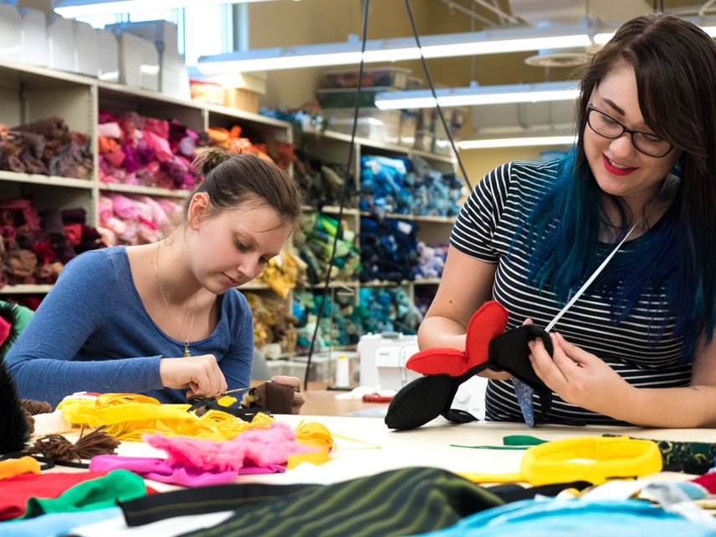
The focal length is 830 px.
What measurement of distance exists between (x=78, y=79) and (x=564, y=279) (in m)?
3.64

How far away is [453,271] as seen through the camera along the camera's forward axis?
4.92 feet

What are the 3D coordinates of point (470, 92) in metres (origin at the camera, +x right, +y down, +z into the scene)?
(0.82, -1.29, 6.04)

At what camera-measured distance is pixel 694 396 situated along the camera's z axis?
1.27 meters

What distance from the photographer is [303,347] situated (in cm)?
604

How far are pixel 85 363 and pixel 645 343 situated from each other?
3.30 ft

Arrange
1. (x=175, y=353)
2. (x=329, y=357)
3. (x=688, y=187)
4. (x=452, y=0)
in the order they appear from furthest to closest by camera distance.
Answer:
(x=452, y=0) → (x=329, y=357) → (x=175, y=353) → (x=688, y=187)

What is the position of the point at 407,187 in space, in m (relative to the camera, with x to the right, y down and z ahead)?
(0.44, -0.72, 7.39)

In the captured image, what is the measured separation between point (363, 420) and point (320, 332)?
15.7ft

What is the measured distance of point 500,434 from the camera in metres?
1.24

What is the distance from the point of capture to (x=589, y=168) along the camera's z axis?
143cm

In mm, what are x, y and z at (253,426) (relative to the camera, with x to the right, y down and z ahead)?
(-145, 221, 1156)

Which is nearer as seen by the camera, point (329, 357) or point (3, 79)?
point (3, 79)

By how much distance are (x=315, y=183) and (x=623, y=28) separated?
501 centimetres

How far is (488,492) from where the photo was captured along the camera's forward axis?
0.75m

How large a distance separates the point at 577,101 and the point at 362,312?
5.28m

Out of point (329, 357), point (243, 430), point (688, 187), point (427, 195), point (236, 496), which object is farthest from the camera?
point (427, 195)

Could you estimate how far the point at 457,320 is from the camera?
1475mm

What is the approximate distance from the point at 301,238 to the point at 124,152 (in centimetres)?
168

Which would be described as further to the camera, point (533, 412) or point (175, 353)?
point (175, 353)

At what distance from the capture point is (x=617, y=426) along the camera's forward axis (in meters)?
1.30

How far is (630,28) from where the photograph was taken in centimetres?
134

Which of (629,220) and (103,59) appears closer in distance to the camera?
(629,220)
